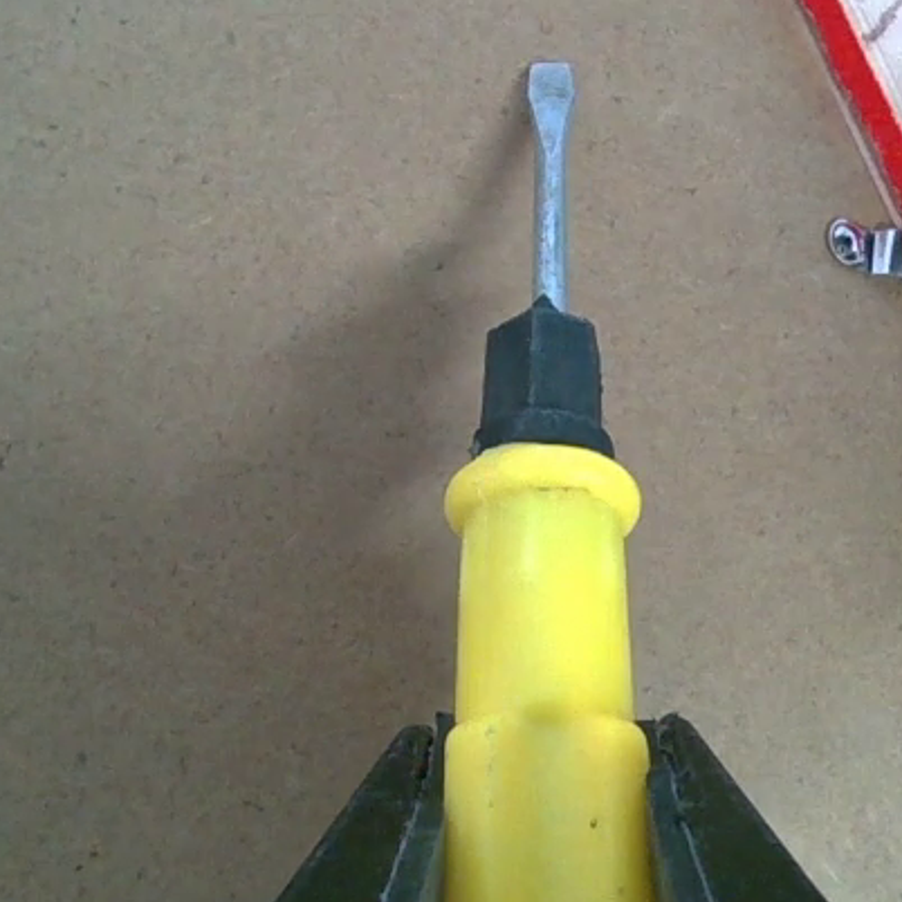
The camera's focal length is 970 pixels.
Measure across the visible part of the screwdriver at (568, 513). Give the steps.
True size ≈ 1.9 cm
Edges: (445, 513), (638, 513)
Size in the image = 638 - 445 = 193 px
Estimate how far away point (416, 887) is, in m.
0.063
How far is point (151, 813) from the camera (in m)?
0.107
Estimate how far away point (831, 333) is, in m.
0.147
